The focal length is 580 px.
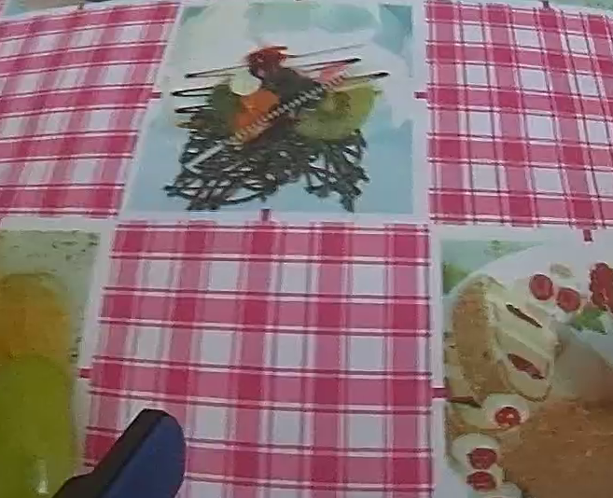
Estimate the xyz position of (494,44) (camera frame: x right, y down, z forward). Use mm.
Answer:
(83, -95, 241)

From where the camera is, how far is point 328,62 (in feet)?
0.80

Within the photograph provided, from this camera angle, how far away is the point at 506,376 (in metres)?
0.18

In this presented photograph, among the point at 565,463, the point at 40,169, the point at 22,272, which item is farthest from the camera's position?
the point at 40,169

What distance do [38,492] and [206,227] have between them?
114 mm

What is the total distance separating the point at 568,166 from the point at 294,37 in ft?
0.44

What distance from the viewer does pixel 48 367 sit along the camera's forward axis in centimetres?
18.1

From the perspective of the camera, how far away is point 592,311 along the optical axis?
186 mm

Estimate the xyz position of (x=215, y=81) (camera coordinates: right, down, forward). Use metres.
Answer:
(-0.042, -0.073, 0.246)

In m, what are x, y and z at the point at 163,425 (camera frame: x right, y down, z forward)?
(-0.028, 0.033, 0.103)

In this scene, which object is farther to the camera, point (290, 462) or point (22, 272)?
point (22, 272)

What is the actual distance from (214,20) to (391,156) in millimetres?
116

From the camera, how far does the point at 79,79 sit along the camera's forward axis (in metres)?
0.26

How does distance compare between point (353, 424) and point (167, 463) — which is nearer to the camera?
point (167, 463)

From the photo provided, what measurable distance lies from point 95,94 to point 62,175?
43 millimetres

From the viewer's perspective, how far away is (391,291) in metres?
0.20

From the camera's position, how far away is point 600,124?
0.22 metres

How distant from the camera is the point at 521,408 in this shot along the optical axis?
0.18 meters

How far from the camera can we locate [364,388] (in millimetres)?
185

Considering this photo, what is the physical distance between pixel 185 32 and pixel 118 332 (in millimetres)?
146

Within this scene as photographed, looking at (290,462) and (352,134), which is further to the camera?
(352,134)

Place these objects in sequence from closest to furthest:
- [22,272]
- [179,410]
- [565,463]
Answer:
[565,463] → [179,410] → [22,272]

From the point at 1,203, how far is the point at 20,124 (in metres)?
0.04
